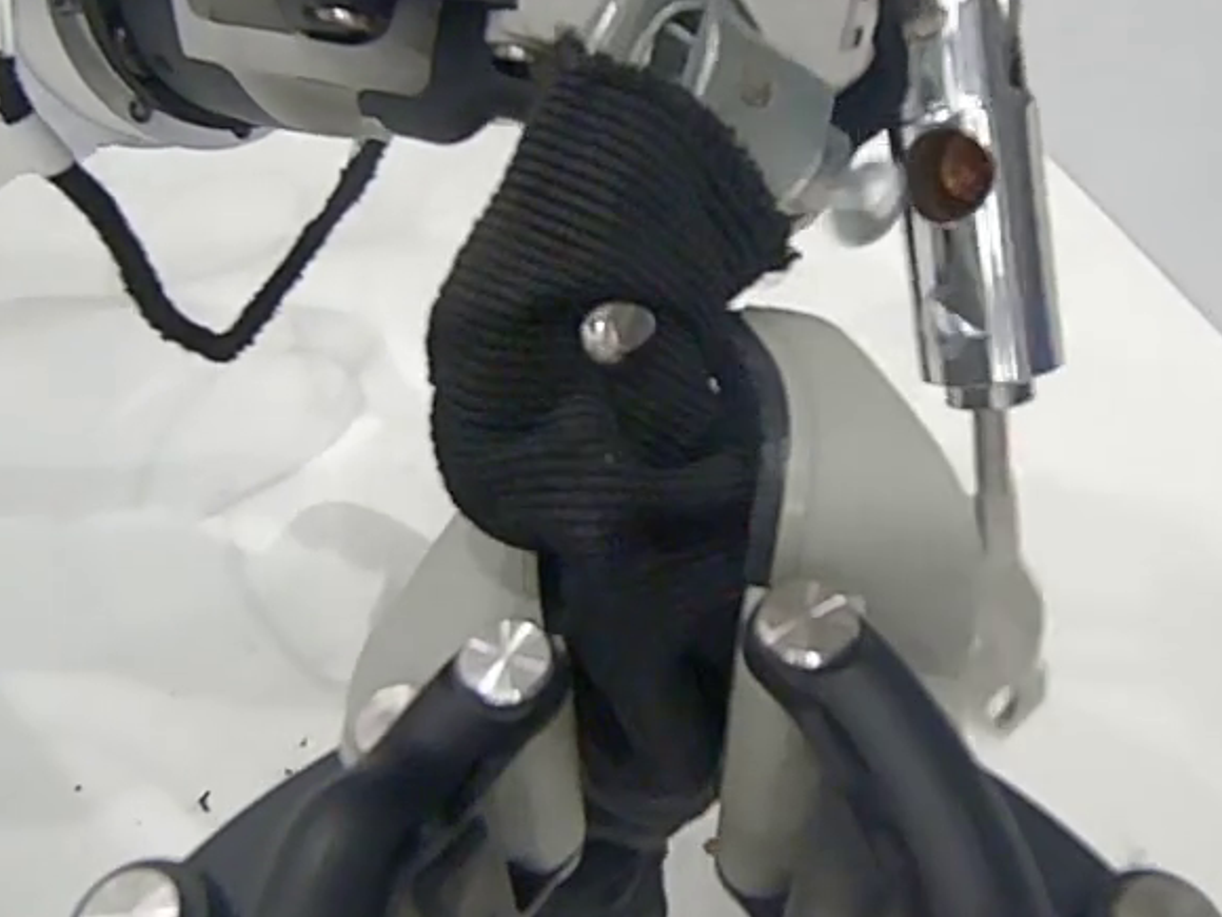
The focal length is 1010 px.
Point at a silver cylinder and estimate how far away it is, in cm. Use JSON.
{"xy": [970, 127], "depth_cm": 12.1}
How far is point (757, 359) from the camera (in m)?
0.10
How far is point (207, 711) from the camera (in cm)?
34.4
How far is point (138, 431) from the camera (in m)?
0.41
